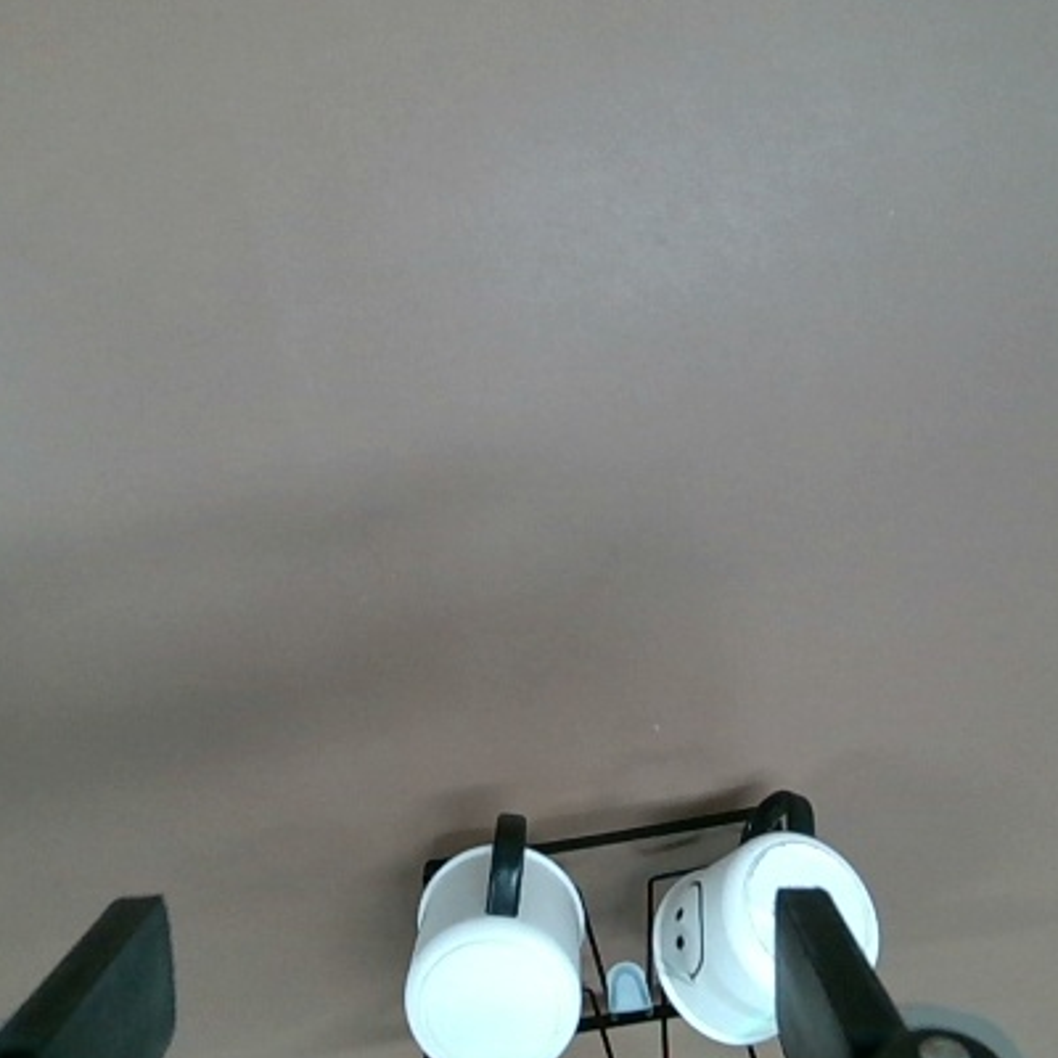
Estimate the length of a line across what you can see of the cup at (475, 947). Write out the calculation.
True size ≈ 8.0 cm
Opposite edges: (415, 945), (576, 952)
Apparent size = √((576 - 415)² + (952 - 945)²) = 161 px
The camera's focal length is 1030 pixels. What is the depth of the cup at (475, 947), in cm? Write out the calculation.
Distance from the camera = focal length × true size / apparent size = 1030 × 8.0 / 161 = 51.2 cm
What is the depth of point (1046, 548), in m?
0.601
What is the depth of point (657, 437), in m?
0.587
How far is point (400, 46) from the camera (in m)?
0.545
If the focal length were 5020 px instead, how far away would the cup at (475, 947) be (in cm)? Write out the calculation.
Distance from the camera = focal length × true size / apparent size = 5020 × 8.0 / 161 = 249.4 cm
